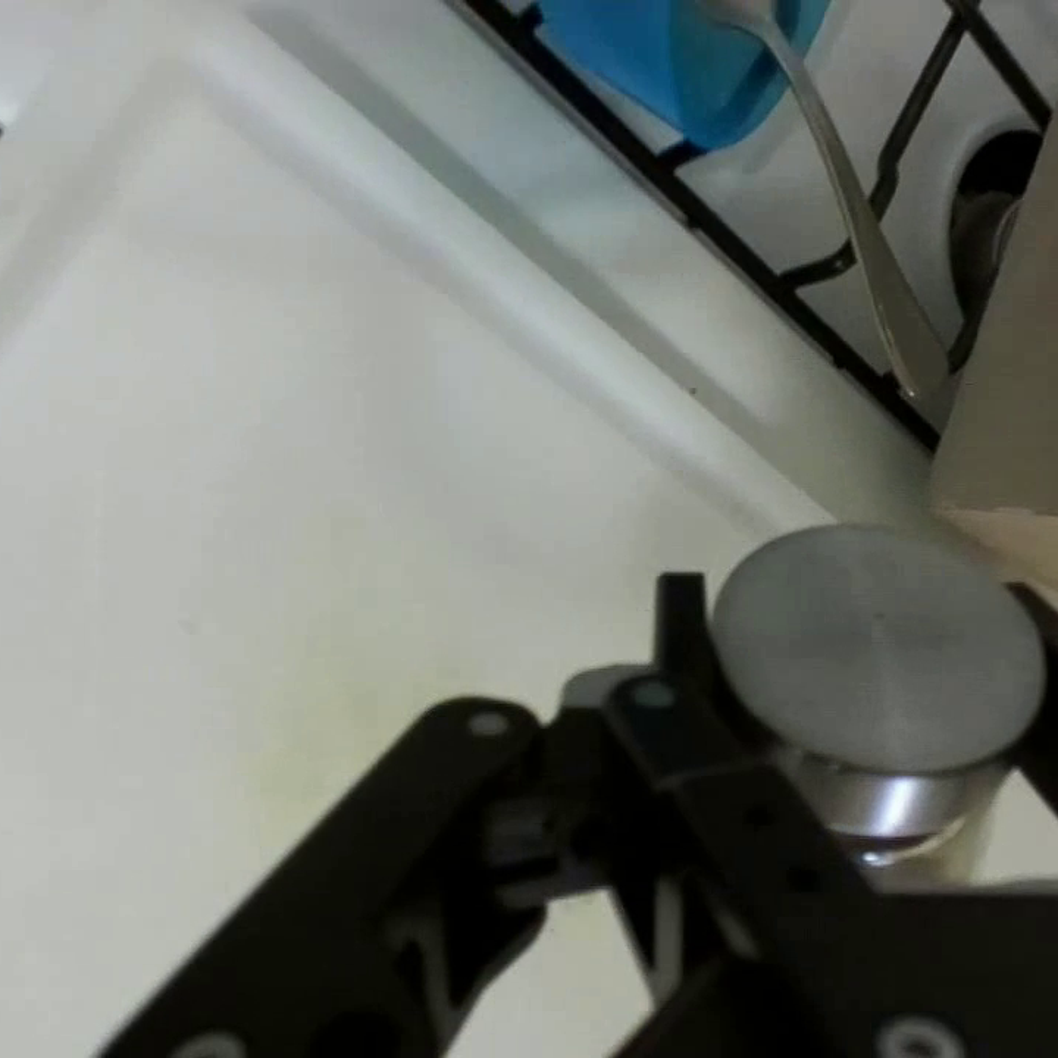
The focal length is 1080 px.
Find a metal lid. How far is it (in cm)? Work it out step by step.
Pixel: (875, 634)
Edges: (714, 610), (1042, 690)
Size in pixels = sqrt((1042 - 714)^2 + (690 - 610)^2) = 338 px
Real size ≈ 4.3 cm
Distance from the camera = focal length * real size / size in pixels = 1080 * 4.3 / 338 = 13.7 cm
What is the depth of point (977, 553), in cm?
40.9
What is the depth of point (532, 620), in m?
0.268
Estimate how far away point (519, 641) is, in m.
0.266
